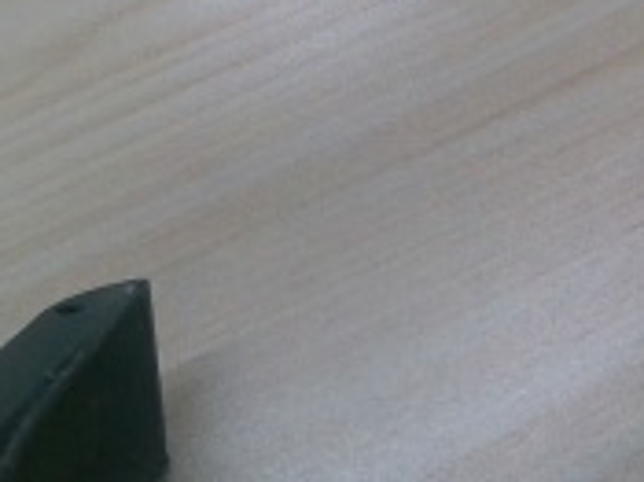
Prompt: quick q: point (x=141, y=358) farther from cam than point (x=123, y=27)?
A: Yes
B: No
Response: B

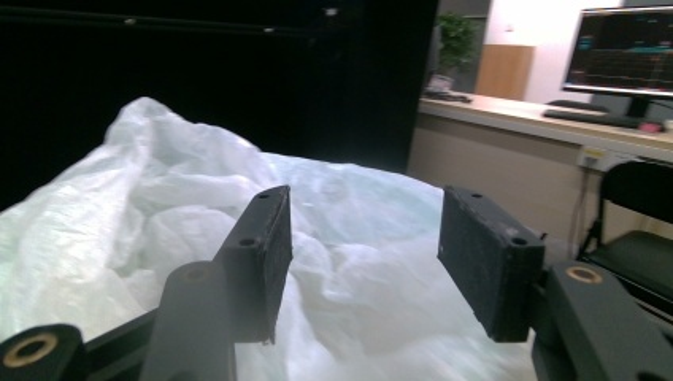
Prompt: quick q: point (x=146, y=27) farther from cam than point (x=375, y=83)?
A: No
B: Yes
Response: A

